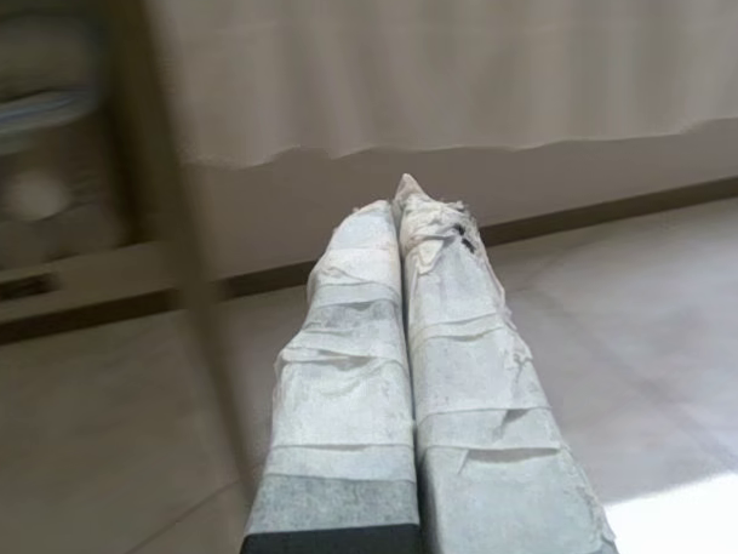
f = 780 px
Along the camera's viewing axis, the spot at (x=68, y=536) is 0.773 meters out.
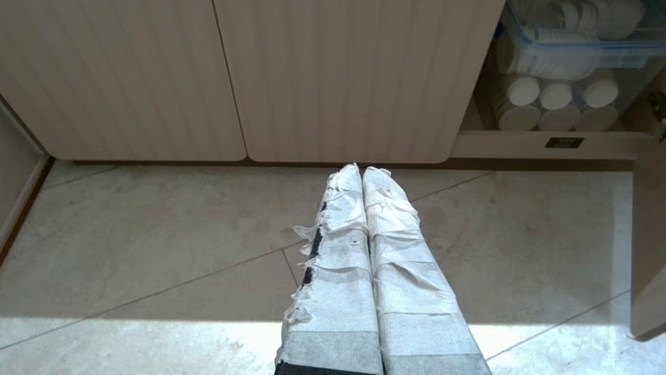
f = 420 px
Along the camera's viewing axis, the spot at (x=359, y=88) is 0.766 meters out.
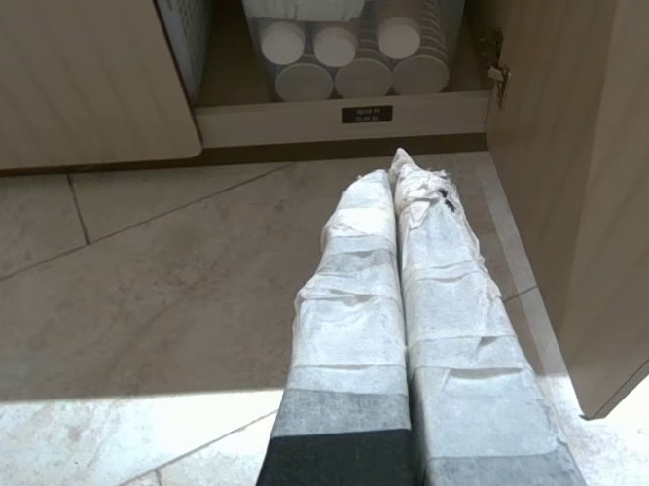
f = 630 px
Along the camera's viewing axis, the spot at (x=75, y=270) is 0.881 meters out.
